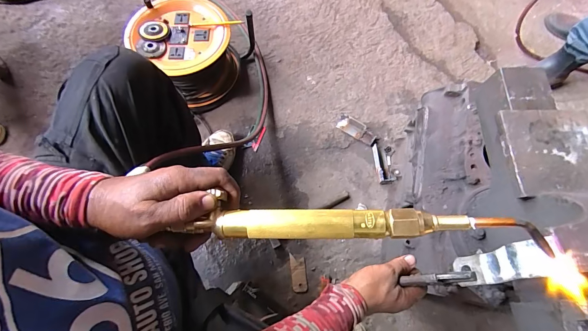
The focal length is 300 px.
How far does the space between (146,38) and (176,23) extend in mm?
107

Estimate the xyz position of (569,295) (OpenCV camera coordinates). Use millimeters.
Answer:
(258, 121, 283)

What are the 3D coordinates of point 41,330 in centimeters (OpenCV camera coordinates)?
(-17.9, 11.7, 21.5)

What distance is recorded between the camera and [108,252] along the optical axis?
316mm

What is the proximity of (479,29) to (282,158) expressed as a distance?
0.934m

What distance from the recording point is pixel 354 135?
0.962 meters

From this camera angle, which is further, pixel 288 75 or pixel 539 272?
pixel 288 75

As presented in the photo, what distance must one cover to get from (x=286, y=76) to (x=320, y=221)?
0.854 meters

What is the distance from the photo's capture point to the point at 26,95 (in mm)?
1020

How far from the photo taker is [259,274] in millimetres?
820

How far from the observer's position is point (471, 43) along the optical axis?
1116 mm

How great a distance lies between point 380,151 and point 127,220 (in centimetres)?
80.0

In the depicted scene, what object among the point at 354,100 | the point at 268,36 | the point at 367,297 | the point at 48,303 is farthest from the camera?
the point at 268,36

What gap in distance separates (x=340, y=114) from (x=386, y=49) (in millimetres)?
332

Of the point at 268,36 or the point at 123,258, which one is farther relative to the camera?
the point at 268,36

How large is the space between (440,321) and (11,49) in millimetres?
1668

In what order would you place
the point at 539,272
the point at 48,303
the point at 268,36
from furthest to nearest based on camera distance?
the point at 268,36, the point at 539,272, the point at 48,303

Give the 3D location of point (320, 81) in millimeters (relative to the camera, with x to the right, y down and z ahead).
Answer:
(92, -291, 1048)

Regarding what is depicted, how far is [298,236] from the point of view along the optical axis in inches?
11.37

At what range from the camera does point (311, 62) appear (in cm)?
107.8

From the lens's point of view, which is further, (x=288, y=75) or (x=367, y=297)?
(x=288, y=75)

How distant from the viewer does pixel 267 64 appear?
3.508ft

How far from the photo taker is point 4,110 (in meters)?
1.020
